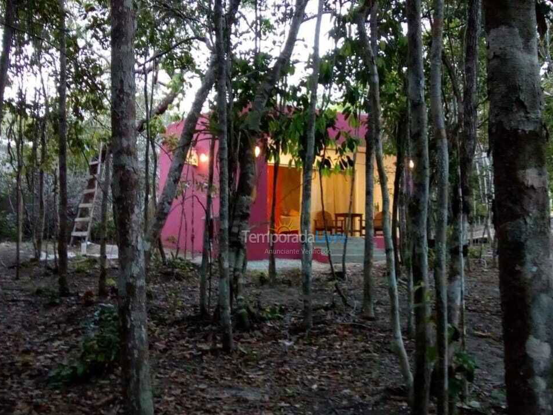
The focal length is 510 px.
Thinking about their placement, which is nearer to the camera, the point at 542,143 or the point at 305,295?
the point at 542,143

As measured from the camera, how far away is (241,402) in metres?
4.57

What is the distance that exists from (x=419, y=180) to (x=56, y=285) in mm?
7617

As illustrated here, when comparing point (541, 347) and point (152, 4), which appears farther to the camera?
point (152, 4)

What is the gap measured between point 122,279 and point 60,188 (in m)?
5.30

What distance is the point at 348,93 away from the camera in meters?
7.11

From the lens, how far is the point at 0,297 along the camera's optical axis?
807 cm

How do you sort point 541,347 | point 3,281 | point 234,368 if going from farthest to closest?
point 3,281 → point 234,368 → point 541,347

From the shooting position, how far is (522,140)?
6.52ft

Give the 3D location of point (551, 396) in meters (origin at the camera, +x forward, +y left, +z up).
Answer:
(1.89, -1.04, -0.72)

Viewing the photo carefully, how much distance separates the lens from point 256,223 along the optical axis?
45.2ft

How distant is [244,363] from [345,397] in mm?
1315

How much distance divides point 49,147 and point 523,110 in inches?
471

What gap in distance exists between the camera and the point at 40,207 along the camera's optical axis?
10.4 meters

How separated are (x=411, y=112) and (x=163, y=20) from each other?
5695 mm

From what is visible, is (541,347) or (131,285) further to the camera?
(131,285)

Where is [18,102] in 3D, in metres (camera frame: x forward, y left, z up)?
(7.81, 3.87, 1.58)

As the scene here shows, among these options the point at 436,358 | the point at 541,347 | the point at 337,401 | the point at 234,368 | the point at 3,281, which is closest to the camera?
the point at 541,347

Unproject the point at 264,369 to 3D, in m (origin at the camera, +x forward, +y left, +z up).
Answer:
(5.38, 0.13, -1.72)

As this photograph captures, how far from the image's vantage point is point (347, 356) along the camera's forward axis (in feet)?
18.7

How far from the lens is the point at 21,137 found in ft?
27.4

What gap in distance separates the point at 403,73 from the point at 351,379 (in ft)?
13.4

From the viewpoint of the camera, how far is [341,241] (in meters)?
14.4
